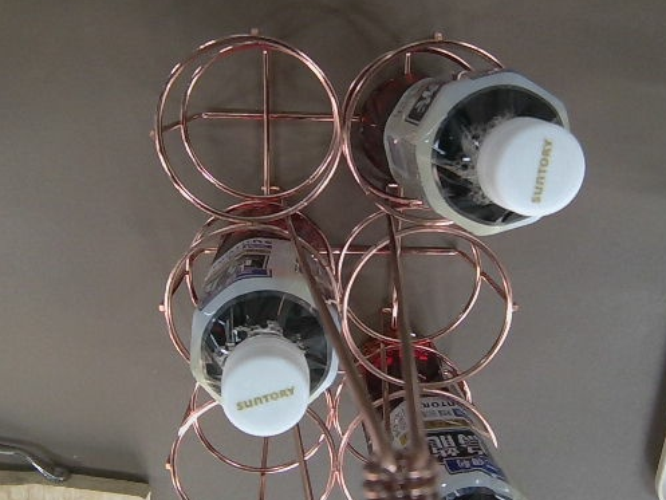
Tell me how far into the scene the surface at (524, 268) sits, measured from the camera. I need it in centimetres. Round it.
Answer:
42 centimetres
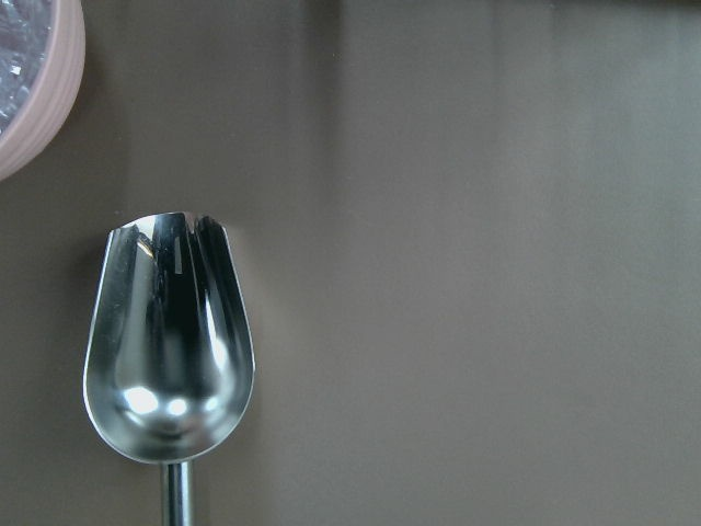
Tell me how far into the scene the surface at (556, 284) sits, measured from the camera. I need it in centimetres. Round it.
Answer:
35 centimetres
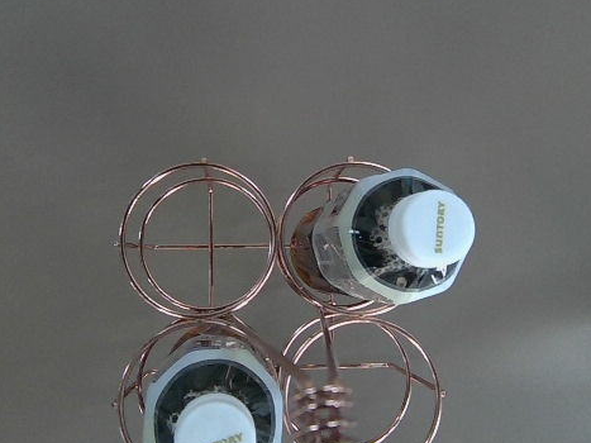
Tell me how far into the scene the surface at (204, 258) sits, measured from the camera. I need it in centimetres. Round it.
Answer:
52 centimetres
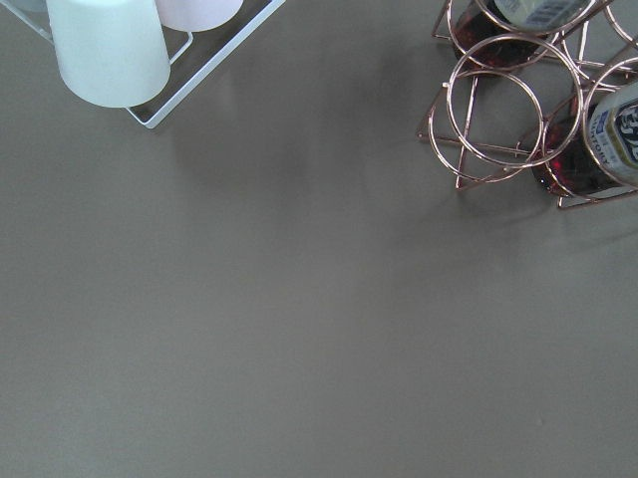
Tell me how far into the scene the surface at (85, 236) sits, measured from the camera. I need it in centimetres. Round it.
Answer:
42 centimetres
